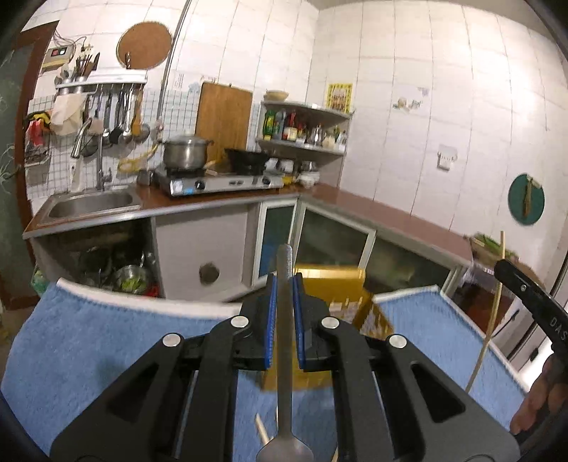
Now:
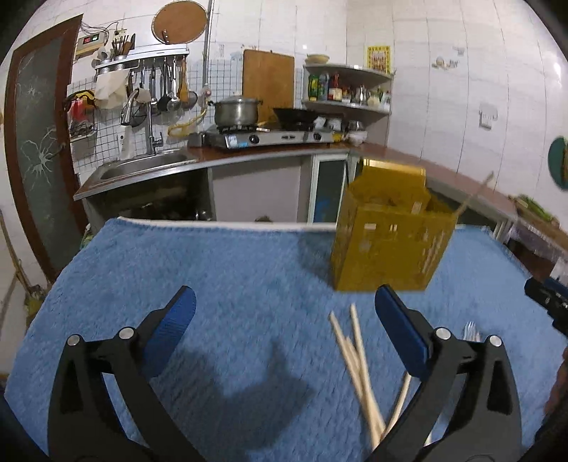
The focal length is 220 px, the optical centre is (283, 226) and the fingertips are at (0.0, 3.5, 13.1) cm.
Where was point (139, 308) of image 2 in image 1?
[86, 394]
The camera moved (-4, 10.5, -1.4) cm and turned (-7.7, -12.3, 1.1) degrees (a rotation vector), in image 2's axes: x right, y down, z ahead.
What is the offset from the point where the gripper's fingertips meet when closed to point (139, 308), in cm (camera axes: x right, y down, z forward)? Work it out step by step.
Match in image 1: (86, 394)
Lens distortion: too large to triangulate
Depth ≈ 22.6 cm
Right of the camera ≈ -18.7 cm
Down from the camera ≈ 10.6 cm
From the fingertips = (right, down, depth) - fingertips = (-18.7, 10.6, 22.6) - (0.0, 3.5, 13.1) = (-18.7, 7.1, 9.5) cm
Would the fingertips close on that exact spot? no
